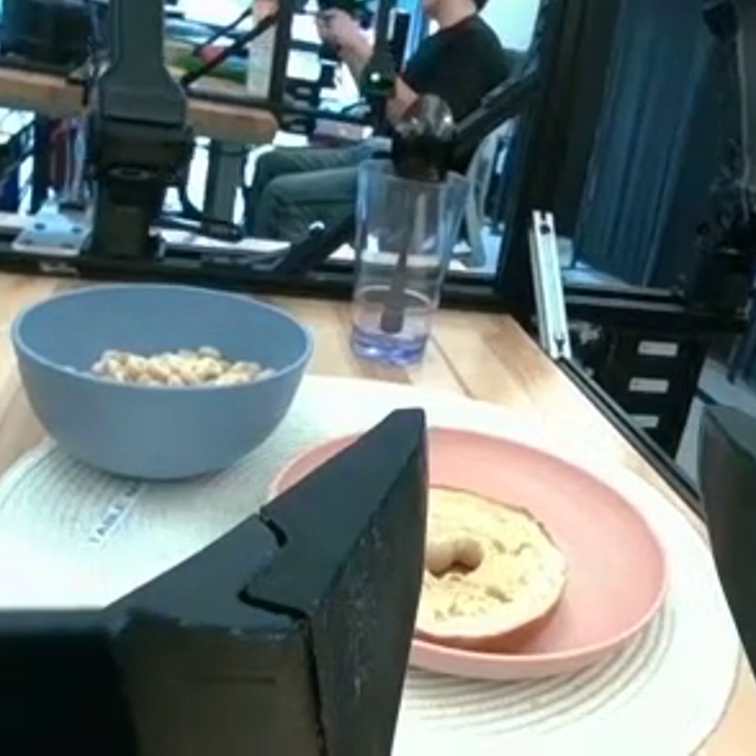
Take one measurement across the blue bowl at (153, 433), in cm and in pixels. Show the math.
Real size ≈ 12.9 cm
Edges: (21, 383), (299, 383)
Size in pixels = 299 − 21 = 278 px
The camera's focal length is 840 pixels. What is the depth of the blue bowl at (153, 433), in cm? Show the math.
Depth = focal length × real size ÷ size in pixels = 840 × 12.9 ÷ 278 = 39.0 cm
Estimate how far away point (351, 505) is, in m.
0.076
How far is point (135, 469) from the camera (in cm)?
40.5
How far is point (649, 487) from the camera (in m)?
0.525
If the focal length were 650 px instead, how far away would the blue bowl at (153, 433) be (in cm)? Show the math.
Depth = focal length × real size ÷ size in pixels = 650 × 12.9 ÷ 278 = 30.2 cm
